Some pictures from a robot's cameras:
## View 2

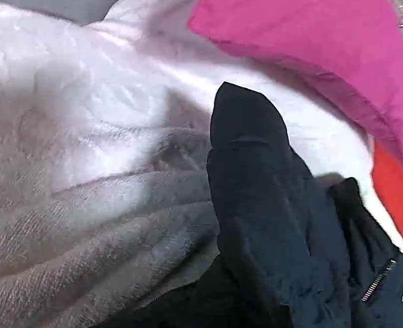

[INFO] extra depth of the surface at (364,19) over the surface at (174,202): 5.4cm
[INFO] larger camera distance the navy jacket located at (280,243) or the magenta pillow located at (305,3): the magenta pillow
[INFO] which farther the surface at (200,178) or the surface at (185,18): the surface at (185,18)
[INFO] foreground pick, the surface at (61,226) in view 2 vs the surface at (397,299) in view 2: the surface at (61,226) in view 2
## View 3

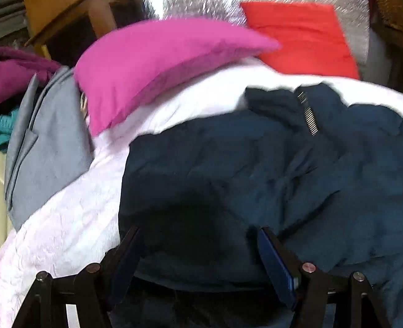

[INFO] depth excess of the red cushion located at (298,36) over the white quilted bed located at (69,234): 27.8cm
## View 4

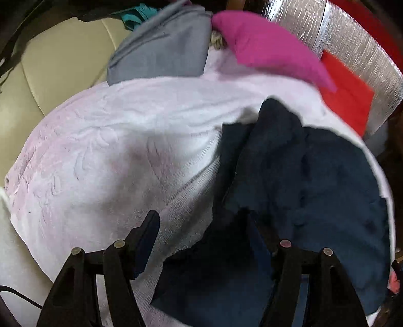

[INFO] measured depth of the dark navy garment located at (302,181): 12.7cm
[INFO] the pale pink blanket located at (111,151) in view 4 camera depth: 18.4cm
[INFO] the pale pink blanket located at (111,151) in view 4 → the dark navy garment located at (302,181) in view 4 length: 22.5cm
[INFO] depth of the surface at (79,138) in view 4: 18.9cm
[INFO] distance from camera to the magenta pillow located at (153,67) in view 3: 28.5cm
